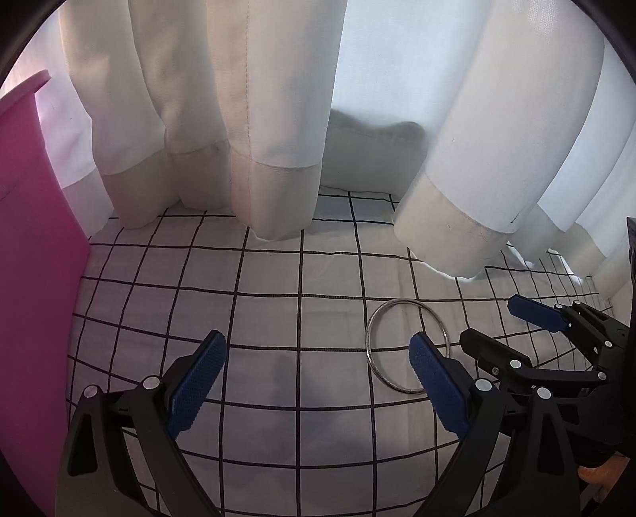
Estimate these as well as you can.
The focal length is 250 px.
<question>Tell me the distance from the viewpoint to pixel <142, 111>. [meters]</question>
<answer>~0.116 m</answer>
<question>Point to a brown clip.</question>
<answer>I can't tell, because I don't see any brown clip.</answer>
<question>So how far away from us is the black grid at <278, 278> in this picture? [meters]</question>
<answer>~0.180 m</answer>
